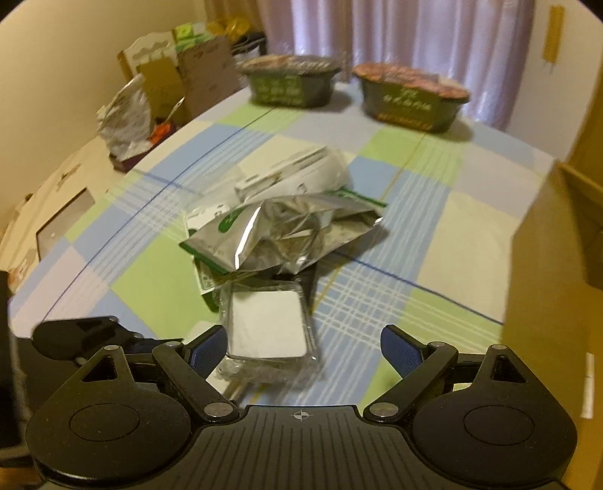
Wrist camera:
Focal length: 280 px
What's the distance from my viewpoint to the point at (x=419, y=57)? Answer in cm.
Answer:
102.7
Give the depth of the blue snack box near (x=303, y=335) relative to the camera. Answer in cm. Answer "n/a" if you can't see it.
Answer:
n/a
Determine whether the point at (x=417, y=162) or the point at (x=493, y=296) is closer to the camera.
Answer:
point at (x=493, y=296)
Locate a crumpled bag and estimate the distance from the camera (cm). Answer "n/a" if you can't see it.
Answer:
(x=128, y=113), 88.2 cm
